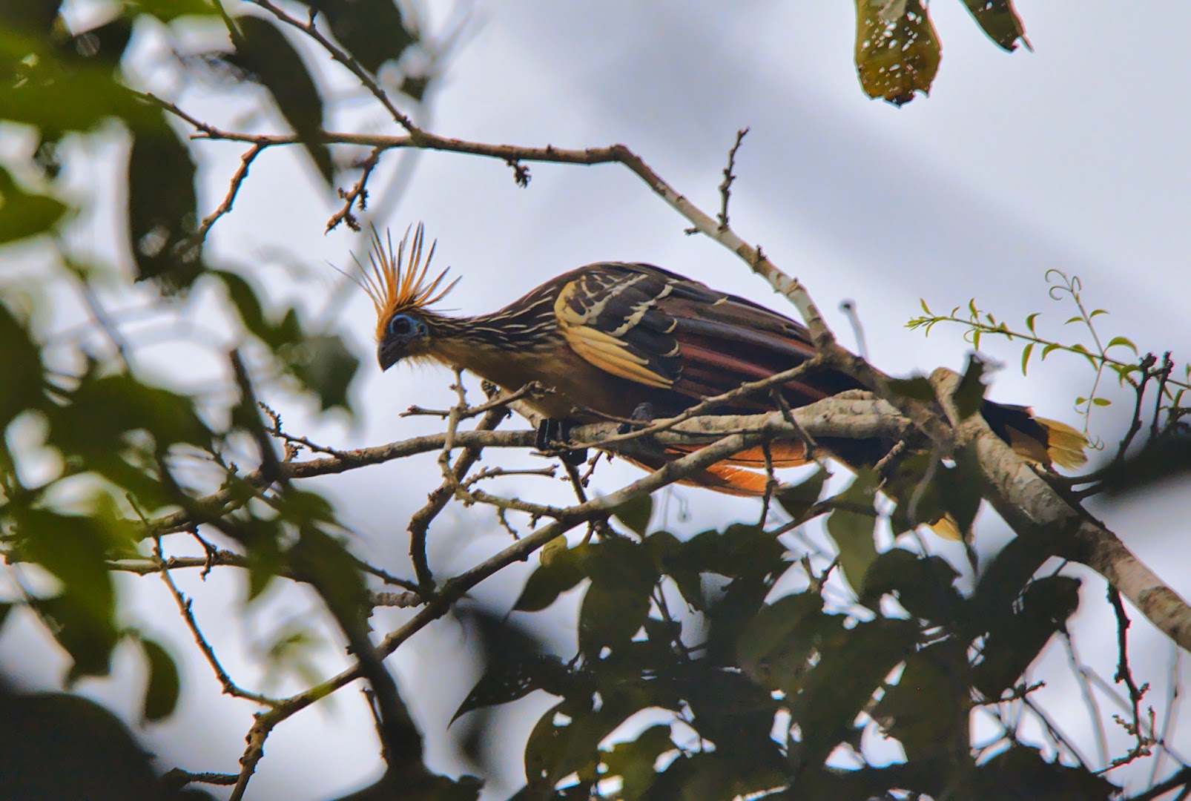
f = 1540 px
What is the length of the hoatzin bird at [641, 357] at its widest or tallest, whichever is longer?
a) 0.37 m b) 1.55 m c) 0.60 m d) 0.97 m
-> c)
Tell me the distance between the camera and the hoatzin bird at [641, 357].
a) 0.25 m b) 1.24 m c) 0.73 m d) 0.43 m
-> b)
